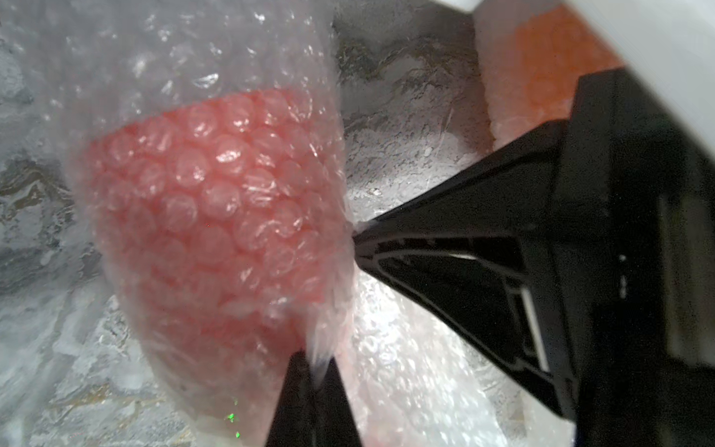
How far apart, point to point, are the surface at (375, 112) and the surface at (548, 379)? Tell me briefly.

It comes to 5.5 inches.

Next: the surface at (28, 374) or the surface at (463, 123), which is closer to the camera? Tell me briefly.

The surface at (28, 374).

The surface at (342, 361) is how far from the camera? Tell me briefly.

I'd estimate 5.2 inches.

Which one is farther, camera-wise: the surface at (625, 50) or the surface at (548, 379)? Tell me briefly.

The surface at (548, 379) is the more distant one.

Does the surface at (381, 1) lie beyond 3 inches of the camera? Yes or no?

yes

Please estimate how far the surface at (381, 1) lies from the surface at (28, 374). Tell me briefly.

Estimated: 10.2 inches.

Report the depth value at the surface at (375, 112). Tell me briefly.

It's about 7.5 inches away.

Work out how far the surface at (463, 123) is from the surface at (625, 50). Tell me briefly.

They're about 6.4 inches apart.

